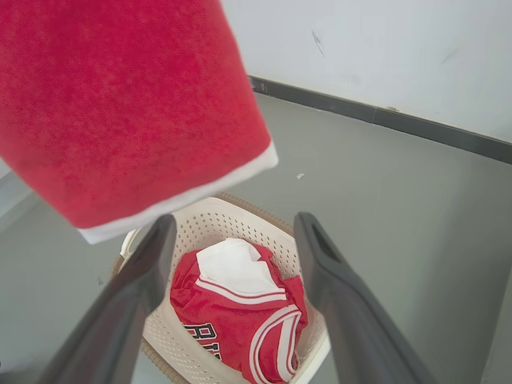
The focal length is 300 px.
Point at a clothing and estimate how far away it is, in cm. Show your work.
Location: (239, 305)
Edges: (182, 257), (295, 344)
Size in the image = √((295 - 182)² + (344 - 257)²) = 143 px
Actual size ≈ 23.2 cm
Depth = focal length · actual size / size in the image = 300 · 23.2 / 143 = 48.7 cm
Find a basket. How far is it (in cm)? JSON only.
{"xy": [222, 217], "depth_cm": 51.7}
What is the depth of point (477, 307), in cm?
46.2
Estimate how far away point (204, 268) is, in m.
0.51
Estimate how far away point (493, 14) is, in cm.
44.8
